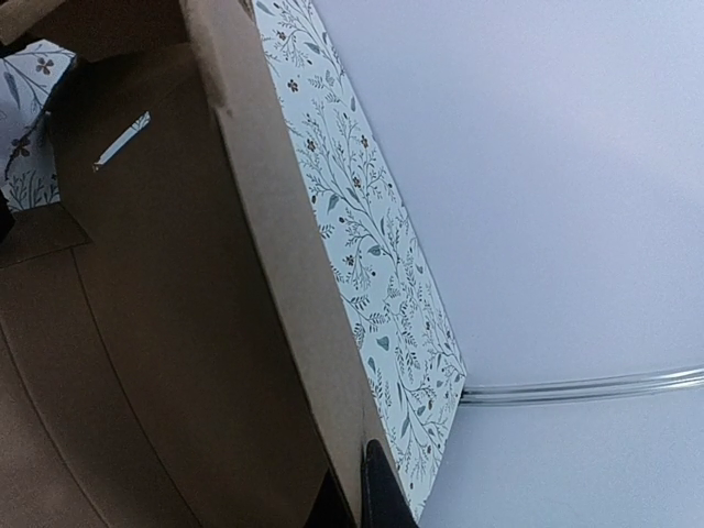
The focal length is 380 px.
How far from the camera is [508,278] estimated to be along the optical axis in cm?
57.2

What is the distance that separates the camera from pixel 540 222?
0.501 m

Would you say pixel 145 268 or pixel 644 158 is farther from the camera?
pixel 644 158

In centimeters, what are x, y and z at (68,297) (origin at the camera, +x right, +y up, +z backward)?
(-17.1, -2.1, -18.0)

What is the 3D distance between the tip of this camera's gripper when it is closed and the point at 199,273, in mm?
107

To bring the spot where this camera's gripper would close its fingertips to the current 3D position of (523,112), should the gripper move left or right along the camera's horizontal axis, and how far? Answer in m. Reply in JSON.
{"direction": "right", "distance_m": 0.221}

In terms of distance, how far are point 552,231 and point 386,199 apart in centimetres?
25.2

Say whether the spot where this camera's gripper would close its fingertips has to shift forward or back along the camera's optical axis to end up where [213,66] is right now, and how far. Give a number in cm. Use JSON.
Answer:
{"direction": "back", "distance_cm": 3.4}

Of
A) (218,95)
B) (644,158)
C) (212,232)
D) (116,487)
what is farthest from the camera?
(644,158)

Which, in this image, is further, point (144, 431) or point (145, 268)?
point (144, 431)

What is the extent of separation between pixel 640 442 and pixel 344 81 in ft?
2.469

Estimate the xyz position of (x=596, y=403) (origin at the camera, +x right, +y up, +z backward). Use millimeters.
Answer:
(463, -269, -578)

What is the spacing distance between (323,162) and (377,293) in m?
0.176

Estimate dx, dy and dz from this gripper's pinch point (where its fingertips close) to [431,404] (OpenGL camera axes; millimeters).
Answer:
(123, -173, -467)

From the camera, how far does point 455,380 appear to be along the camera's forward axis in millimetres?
660

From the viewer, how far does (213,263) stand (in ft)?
0.506

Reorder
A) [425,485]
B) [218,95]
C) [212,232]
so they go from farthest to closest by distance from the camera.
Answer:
[425,485]
[212,232]
[218,95]

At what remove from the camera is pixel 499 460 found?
577 millimetres

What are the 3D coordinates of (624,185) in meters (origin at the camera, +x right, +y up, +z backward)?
(0.371, 0.105, -0.416)

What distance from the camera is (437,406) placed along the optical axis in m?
0.577

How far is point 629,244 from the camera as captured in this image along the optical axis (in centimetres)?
45.1

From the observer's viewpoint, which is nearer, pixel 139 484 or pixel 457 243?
pixel 139 484

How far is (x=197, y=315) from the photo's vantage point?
6.42 inches

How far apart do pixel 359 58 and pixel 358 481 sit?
1.740 ft

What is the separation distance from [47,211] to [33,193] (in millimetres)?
15

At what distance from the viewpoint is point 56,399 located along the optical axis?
6.38 inches

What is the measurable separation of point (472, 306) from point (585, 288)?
19.9cm
